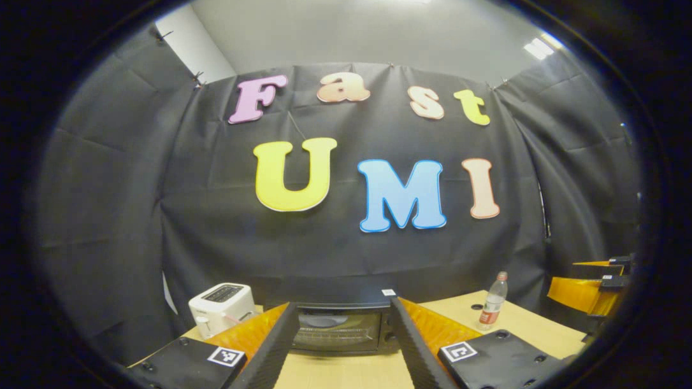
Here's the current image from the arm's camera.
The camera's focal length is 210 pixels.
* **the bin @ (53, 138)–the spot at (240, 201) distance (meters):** Not visible
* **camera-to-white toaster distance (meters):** 0.387
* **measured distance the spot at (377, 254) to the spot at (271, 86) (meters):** 1.081
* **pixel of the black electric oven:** (337, 326)
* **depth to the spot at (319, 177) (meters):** 0.791
